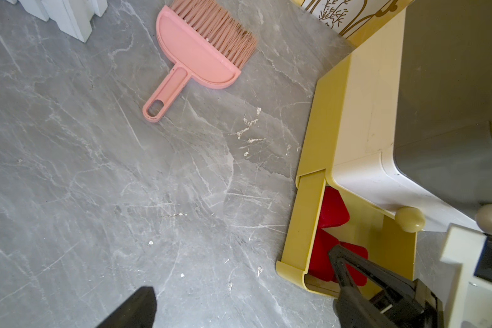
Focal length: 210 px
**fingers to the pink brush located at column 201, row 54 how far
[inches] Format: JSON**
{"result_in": 11}

